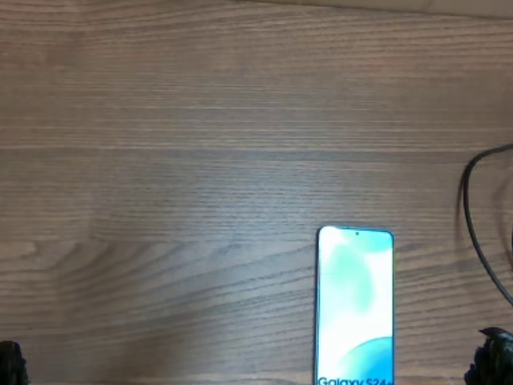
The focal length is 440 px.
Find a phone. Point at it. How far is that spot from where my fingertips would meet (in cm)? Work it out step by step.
Where the fingertips would meet: pixel (232, 365), depth ≈ 9.5 cm
Phone: pixel (352, 376), depth ≈ 40.0 cm
Ahead = object depth − fingertip depth = 40.0 − 9.5 = 30.5 cm
Right of the fingertips ≈ 10.8 cm
Down from the fingertips ≈ 11.8 cm
Distance = √(ahead² + right² + down²) = √(30.5² + 10.8² + 11.8²) = 34.4 cm
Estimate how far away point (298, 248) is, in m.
0.422
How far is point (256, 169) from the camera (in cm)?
43.0
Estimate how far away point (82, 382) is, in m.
0.380
